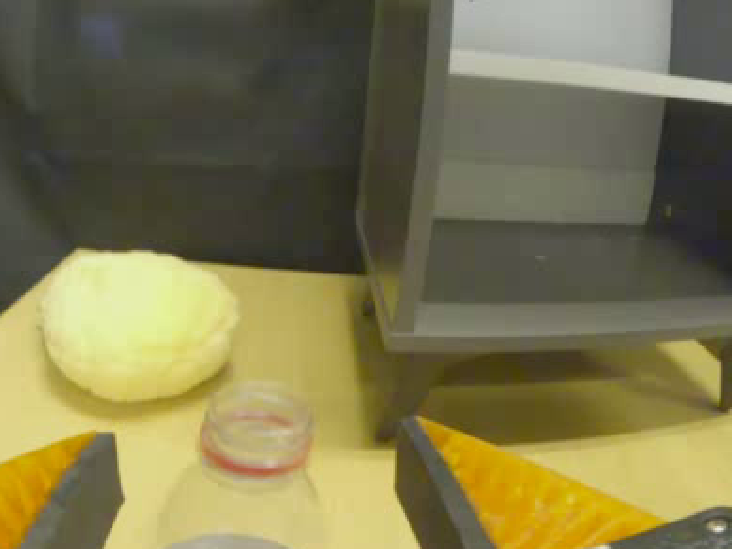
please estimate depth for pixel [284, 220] Approx. 83.0cm
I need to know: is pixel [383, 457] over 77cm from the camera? Nope
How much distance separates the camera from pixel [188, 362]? Approx. 49.1cm
